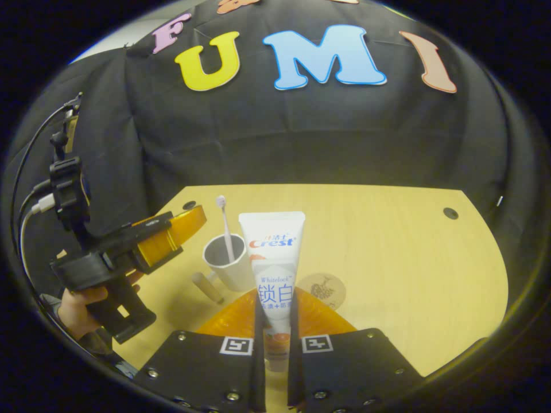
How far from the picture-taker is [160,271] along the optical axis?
0.380 metres

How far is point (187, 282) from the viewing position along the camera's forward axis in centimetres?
34.3

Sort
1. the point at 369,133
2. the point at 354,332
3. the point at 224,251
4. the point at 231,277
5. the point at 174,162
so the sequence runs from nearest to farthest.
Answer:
the point at 354,332, the point at 231,277, the point at 224,251, the point at 369,133, the point at 174,162

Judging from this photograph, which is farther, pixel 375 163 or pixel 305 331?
pixel 375 163

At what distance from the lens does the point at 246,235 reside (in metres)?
0.108

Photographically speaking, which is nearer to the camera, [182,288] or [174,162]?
[182,288]

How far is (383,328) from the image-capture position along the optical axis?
0.192 meters

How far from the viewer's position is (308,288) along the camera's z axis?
0.300m

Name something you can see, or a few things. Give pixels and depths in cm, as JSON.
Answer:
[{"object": "bare wooden tabletop", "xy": [395, 258], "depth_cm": 30.7}, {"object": "wooden handle", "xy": [208, 287], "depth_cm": 24.9}, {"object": "coaster", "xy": [322, 289], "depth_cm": 29.3}, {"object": "toothpaste", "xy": [273, 263], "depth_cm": 10.7}]

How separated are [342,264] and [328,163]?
43.2 centimetres

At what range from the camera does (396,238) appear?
35.3 cm

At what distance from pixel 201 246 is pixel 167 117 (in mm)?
739

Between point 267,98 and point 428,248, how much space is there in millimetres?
705

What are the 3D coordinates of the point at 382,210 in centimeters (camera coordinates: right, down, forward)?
(29.5, 1.2, 44.5)

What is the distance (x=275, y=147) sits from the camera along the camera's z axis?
66.6 centimetres

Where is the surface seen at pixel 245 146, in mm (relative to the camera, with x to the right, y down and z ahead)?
(-119, -276, 702)

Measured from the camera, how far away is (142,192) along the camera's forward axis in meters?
0.867

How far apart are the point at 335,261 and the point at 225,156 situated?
0.654 metres
